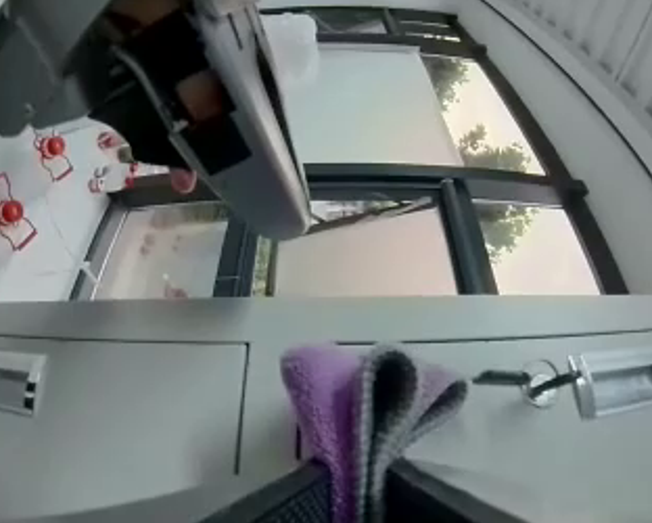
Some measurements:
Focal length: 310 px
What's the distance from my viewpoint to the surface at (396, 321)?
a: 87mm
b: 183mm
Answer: b
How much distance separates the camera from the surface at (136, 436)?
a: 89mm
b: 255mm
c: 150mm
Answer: c
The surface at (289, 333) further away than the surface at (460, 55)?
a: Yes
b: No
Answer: b
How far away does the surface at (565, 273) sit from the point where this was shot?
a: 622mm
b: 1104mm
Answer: b
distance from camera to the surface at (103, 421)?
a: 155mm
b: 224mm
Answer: a
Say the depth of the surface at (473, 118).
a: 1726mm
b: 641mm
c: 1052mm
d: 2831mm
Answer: a
